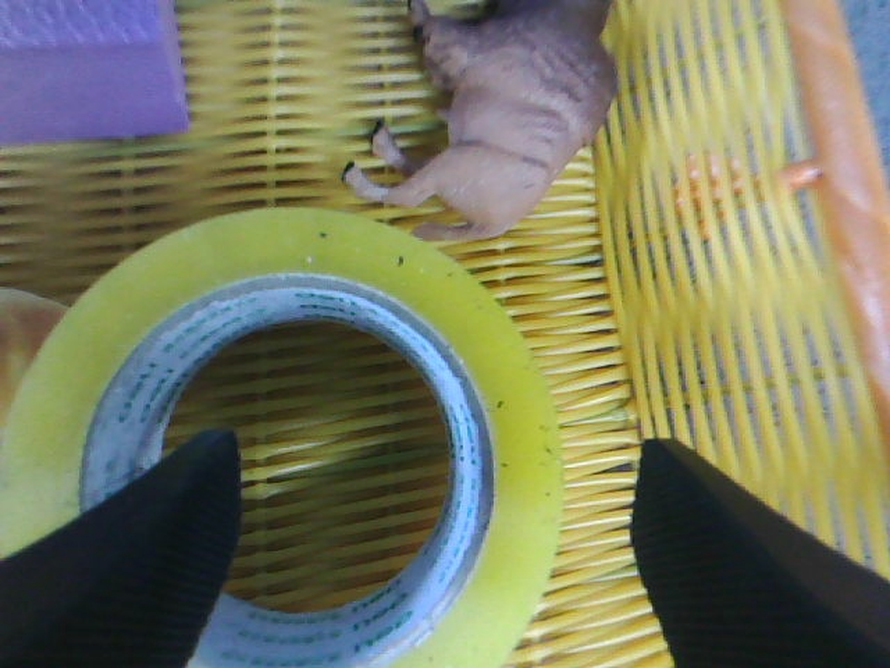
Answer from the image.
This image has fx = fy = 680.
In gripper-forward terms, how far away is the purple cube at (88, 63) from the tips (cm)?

5.6 centimeters

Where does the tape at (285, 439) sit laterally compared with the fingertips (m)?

0.046 meters to the left

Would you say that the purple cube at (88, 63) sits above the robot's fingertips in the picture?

yes

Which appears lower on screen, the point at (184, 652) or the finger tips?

the point at (184, 652)

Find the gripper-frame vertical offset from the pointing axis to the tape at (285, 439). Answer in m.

0.026 meters down

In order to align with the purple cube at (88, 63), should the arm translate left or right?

left

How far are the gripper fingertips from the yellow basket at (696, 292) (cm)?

10.5 centimeters

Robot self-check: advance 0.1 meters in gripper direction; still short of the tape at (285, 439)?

no

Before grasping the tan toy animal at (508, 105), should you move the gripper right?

yes

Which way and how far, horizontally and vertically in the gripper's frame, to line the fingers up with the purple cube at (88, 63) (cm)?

7.7 centimeters to the left, 7.0 centimeters up

